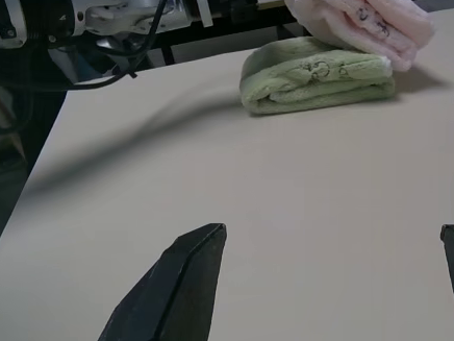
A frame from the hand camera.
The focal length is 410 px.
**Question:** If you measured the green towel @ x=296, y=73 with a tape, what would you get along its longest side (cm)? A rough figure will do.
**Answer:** 17 cm.

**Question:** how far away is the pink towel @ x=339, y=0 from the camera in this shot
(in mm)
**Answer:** 429 mm.

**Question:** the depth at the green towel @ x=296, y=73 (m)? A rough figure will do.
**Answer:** 0.45 m.

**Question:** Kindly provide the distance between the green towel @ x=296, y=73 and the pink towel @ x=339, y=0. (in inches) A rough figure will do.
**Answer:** 3 in.

